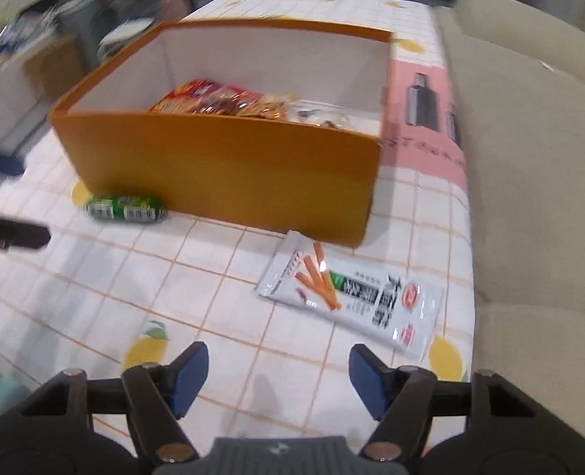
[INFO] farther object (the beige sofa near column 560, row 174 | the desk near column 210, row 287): The beige sofa.
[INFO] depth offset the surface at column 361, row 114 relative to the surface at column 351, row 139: 20.3 centimeters.
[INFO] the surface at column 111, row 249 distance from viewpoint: 30.2 centimeters.
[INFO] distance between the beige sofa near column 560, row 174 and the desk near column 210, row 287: 45.0 centimeters.
